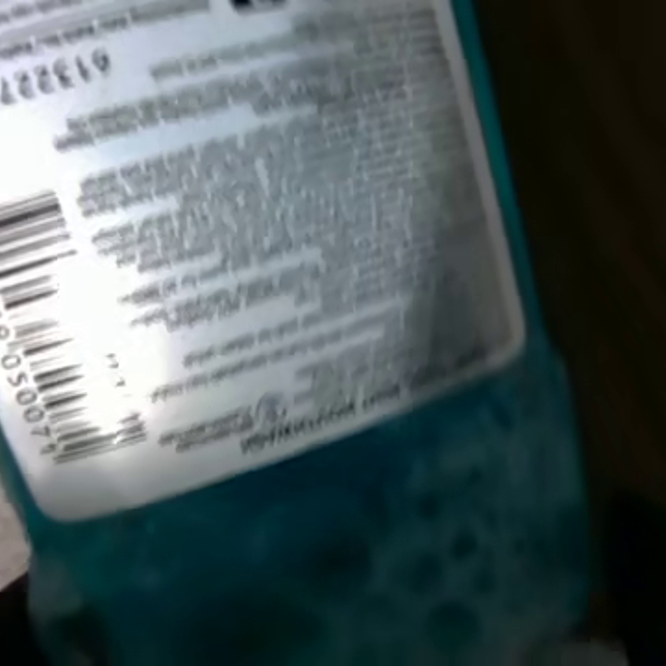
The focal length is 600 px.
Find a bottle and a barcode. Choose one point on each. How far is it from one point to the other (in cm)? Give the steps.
Bottle: at (191, 185), depth: about 6.3 cm
Barcode: at (23, 232), depth: about 6.2 cm
Gap in the image plane: about 1.8 cm
Depth gap = 6.3 - 6.2 = 0.1 cm
Total distance = sqrt(gap in the image plane^2 + depth gap^2) = sqrt(1.8^2 + 0.1^2) = 1.8 cm
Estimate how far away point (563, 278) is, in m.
0.105
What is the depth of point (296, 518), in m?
0.071
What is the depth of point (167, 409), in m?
0.066
